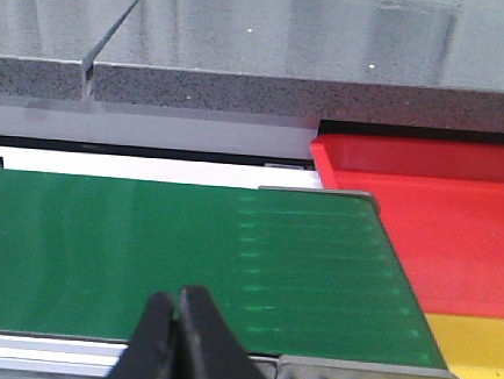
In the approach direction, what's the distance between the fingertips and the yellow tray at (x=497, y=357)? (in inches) about 7.3 in
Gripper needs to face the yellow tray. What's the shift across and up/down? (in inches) right 7.3 in and down 5.8 in
